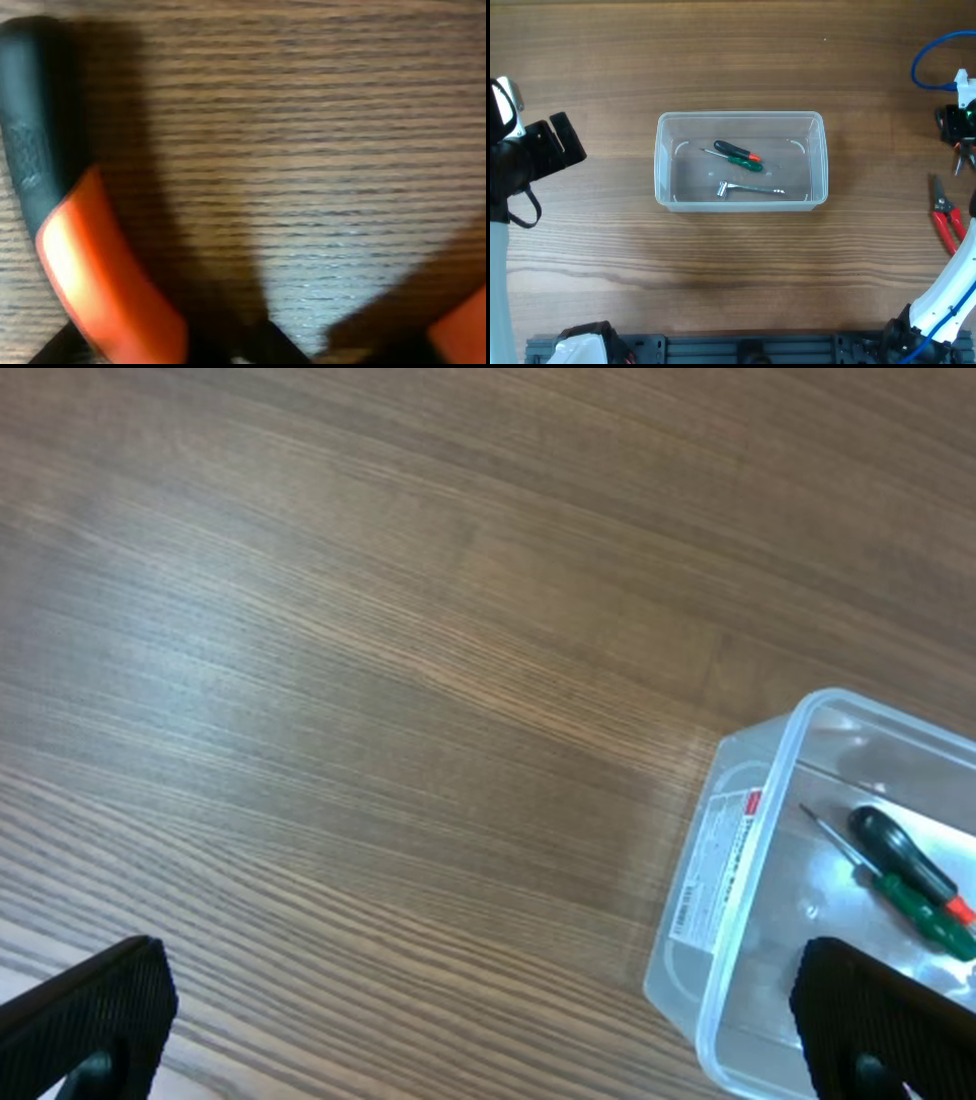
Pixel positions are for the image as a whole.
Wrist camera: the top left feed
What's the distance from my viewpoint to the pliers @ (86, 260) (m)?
0.067 m.
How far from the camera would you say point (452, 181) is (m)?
0.092 m.
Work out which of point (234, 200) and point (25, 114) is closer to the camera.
Point (25, 114).
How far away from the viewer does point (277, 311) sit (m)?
0.096 m.
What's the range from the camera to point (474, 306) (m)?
0.096 m.
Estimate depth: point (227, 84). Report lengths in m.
0.078 m.
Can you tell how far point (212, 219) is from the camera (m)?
0.087 m.
